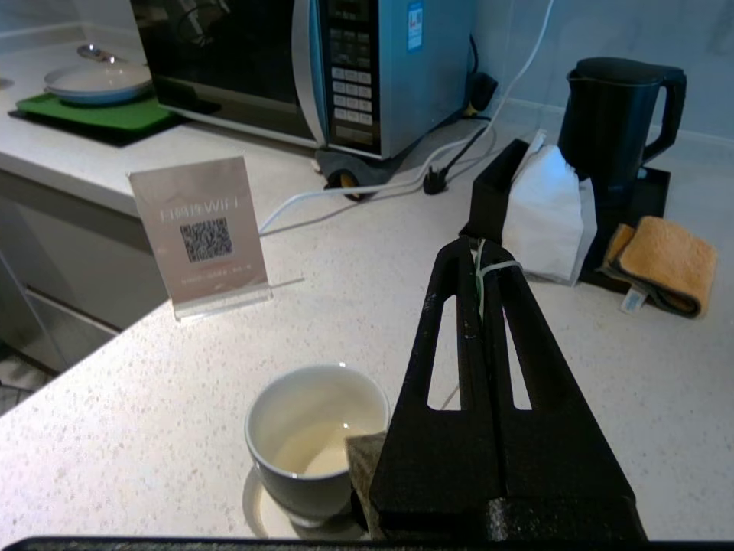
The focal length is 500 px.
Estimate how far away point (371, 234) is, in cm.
65.2
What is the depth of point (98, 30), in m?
1.340
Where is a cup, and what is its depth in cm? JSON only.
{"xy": [323, 404], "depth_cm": 35.7}
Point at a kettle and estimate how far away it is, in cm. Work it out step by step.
Location: (615, 83)
Edge pixels: (609, 205), (630, 59)
Size in the image = sqrt((630 - 609)**2 + (205 - 59)**2) = 148 px
Actual size ~ 19.8 cm
Depth = focal length * actual size / size in the image = 500 * 19.8 / 148 = 66.9 cm
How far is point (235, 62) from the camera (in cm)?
76.8
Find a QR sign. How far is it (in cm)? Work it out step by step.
Location: (207, 242)
Edge pixels: (184, 245), (229, 235)
Size in the image = sqrt((229 - 184)**2 + (245 - 235)**2) = 46 px
Actual size ~ 4.3 cm
Depth = focal length * actual size / size in the image = 500 * 4.3 / 46 = 46.7 cm
